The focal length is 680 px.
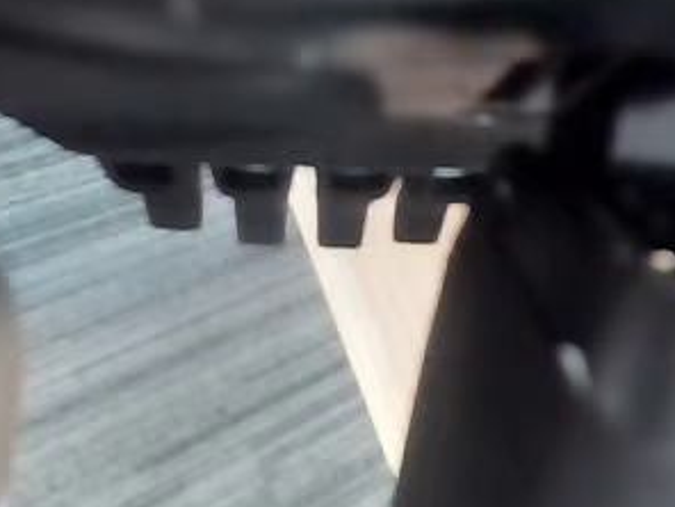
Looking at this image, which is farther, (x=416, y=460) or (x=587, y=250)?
(x=416, y=460)

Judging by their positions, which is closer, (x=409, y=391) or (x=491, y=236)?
(x=491, y=236)

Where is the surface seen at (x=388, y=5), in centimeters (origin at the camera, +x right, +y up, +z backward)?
(0.3, 1.6, -4.6)

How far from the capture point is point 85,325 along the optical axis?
1.744 feet

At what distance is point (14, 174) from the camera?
0.514 metres

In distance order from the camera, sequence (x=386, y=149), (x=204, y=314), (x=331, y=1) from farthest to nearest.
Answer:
1. (x=204, y=314)
2. (x=386, y=149)
3. (x=331, y=1)

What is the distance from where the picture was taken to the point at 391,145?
6.7cm

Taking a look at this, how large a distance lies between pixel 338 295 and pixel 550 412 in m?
0.573

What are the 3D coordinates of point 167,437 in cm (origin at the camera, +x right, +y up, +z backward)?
(-14.1, -15.4, -55.6)

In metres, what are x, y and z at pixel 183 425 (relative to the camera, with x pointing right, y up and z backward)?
(-0.130, -0.146, -0.563)

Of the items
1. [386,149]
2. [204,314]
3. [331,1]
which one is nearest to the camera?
[331,1]

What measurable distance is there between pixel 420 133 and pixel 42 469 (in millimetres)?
534

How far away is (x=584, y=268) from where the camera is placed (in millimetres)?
50

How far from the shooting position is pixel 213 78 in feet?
0.175

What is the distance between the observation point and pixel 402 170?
7.6cm

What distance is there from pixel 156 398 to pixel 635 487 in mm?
546

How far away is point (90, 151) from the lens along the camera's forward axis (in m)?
0.077

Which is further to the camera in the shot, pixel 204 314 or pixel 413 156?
pixel 204 314

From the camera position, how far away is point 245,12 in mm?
47

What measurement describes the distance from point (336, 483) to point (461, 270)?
1.955 feet

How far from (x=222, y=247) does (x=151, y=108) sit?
534 millimetres

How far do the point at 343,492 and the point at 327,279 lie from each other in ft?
0.657

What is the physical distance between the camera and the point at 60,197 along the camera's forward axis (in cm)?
52.7
